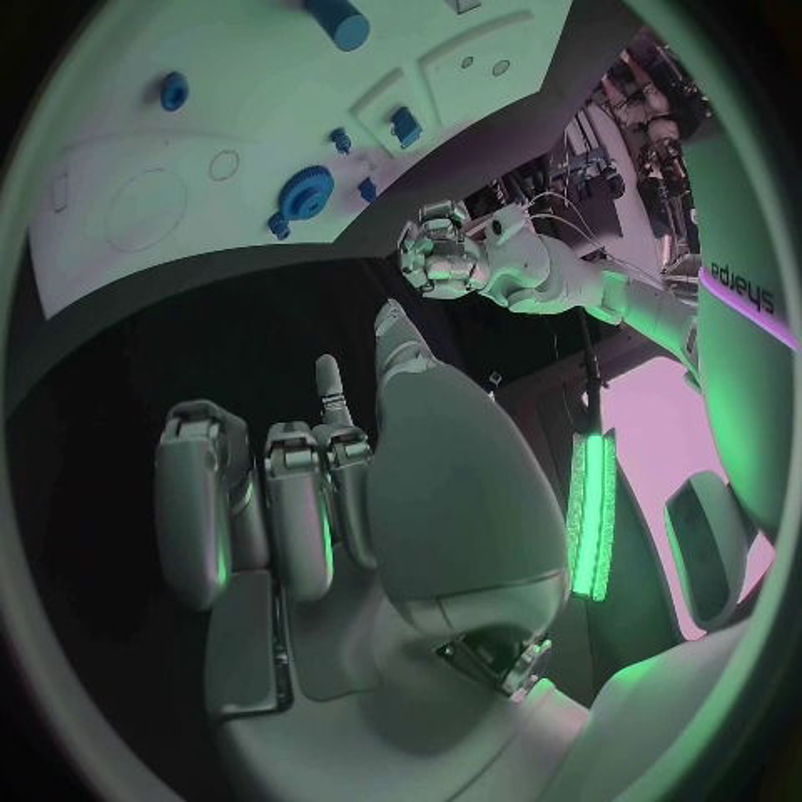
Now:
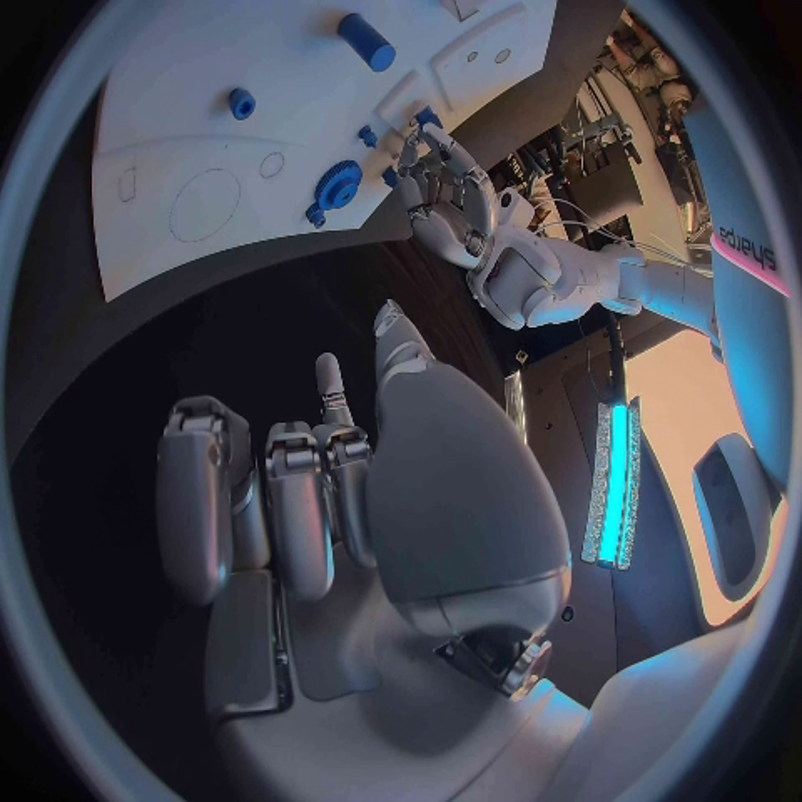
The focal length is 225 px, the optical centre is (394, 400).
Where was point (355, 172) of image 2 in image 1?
[325, 181]
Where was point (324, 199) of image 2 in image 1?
[289, 208]
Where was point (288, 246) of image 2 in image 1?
[249, 258]
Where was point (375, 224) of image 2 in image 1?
[349, 239]
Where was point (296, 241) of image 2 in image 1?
[257, 253]
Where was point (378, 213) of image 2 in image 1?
[353, 227]
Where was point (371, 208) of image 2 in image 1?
[345, 222]
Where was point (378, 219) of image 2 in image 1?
[353, 234]
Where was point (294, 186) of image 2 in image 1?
[253, 191]
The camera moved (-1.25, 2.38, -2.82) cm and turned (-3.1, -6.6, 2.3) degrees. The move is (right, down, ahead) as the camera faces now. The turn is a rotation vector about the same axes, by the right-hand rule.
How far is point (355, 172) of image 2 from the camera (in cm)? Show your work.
Same point in image 1: (325, 181)
Lens distortion: too large to triangulate
Depth by eye: about 20.5 cm
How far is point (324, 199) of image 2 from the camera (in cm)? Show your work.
Same point in image 1: (289, 208)
Lens distortion: too large to triangulate
Depth by eye: about 21.4 cm
